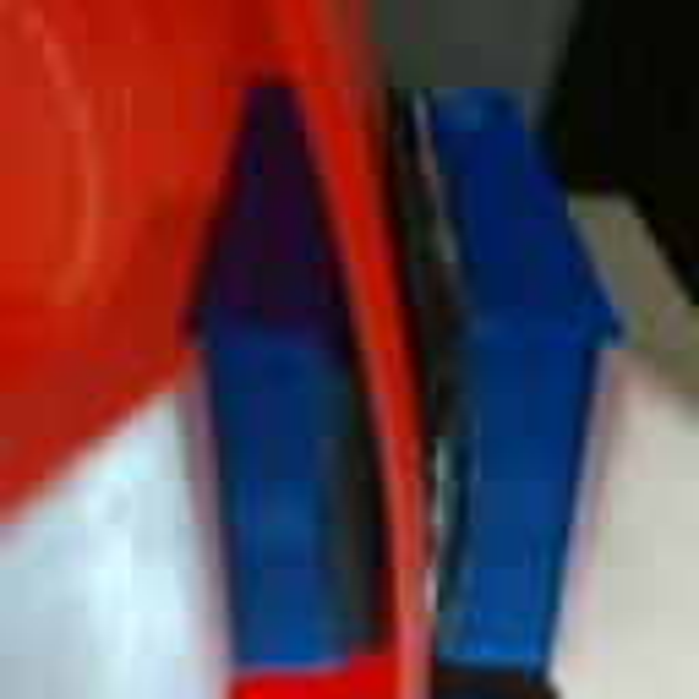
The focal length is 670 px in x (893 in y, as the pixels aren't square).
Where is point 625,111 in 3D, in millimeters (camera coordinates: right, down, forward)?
(117, -75, 290)

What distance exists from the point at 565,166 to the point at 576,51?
1.43 inches

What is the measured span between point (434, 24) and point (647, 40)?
0.088m

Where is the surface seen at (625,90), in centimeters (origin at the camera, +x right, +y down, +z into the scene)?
(11.6, -8.1, 28.7)

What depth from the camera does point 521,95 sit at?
0.293 m

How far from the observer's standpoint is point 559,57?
0.287m

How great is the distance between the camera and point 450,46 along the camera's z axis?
0.283m

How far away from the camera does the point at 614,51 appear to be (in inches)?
11.15

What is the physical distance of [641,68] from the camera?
0.283 metres

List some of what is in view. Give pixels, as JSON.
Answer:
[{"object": "orange-red bowl", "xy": [139, 221]}]

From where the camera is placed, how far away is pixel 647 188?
11.57 inches

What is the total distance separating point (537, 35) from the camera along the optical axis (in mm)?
285

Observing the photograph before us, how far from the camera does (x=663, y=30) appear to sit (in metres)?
0.278
